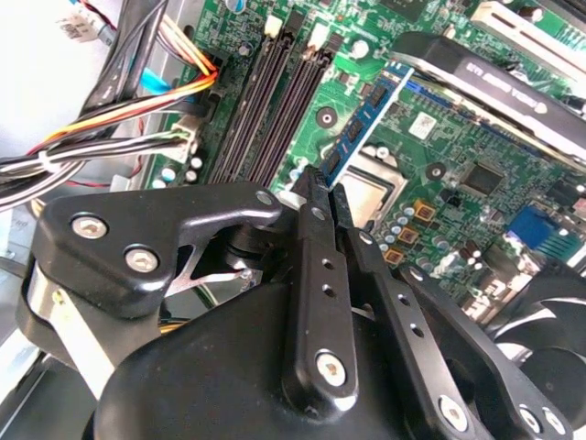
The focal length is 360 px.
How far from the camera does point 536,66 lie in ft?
0.62

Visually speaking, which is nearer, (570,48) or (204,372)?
(204,372)

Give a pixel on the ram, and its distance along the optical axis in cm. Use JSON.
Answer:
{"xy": [366, 120], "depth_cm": 15.3}

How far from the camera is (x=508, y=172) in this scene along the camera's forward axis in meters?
0.22

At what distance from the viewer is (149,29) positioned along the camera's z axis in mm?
134

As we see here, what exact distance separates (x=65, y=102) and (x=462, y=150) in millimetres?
236

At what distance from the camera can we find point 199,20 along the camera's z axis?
0.18 meters

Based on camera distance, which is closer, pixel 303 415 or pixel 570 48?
pixel 303 415

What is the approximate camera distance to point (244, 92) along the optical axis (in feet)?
0.61

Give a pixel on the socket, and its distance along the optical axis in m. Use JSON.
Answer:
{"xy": [366, 188], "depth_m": 0.218}

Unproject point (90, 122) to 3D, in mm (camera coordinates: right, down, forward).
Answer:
(-84, -39, 150)

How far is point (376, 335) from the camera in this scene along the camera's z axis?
0.09m

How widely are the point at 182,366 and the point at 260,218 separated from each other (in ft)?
0.19

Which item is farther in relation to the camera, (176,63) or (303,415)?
(176,63)

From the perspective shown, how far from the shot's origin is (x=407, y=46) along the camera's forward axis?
5.42 inches

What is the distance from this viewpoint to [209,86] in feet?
0.55

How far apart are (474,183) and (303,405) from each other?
0.661 ft

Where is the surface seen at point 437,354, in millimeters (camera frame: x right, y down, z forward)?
(33, 31, 82)

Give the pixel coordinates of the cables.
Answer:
(111, 137)

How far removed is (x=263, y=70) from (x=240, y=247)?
0.10 meters
